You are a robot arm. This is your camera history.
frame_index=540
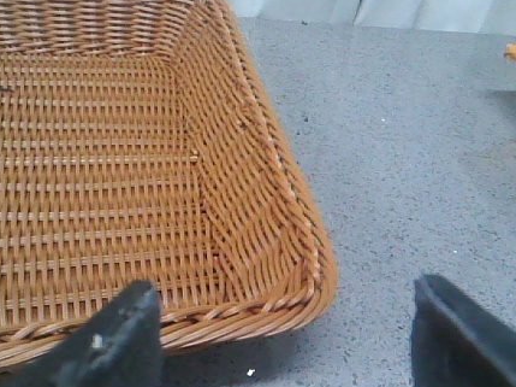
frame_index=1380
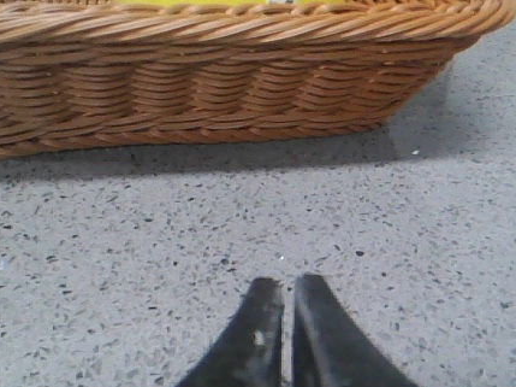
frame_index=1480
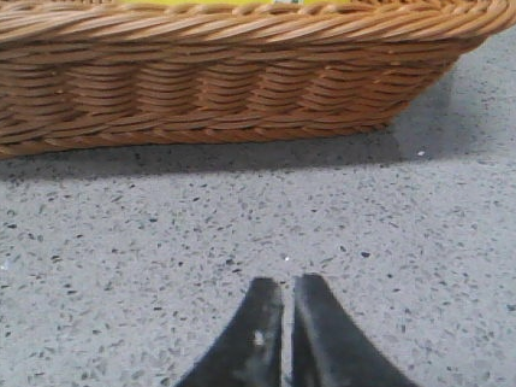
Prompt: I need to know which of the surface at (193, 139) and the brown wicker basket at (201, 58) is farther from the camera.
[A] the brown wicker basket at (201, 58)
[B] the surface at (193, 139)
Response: B

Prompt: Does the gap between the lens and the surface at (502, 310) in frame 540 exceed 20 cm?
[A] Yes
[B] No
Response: A

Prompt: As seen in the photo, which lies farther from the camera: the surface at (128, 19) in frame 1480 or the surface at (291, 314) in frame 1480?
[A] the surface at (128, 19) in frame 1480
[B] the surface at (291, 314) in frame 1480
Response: A

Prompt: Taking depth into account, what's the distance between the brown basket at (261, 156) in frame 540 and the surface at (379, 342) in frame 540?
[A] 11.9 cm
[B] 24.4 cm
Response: A

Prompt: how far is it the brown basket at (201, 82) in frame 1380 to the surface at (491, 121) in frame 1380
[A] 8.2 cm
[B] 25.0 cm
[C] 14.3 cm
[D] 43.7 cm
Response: C

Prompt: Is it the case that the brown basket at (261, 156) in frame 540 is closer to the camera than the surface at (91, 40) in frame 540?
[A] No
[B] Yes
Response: B

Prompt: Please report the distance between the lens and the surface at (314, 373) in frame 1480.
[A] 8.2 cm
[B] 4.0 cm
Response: A

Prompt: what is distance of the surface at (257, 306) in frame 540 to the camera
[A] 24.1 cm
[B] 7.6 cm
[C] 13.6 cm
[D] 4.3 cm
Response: A

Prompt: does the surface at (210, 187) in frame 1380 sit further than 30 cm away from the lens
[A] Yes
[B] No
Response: B

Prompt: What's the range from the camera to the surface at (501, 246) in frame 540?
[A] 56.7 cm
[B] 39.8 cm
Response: B

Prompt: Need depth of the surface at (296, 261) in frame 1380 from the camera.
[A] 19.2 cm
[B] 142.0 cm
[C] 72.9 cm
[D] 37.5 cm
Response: A

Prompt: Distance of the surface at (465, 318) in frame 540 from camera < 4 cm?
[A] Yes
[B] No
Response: B

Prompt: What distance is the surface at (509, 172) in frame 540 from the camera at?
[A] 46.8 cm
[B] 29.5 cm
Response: A

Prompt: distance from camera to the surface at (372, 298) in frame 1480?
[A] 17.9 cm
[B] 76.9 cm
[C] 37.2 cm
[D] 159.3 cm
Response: A

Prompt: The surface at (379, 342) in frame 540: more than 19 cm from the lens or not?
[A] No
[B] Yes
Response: B

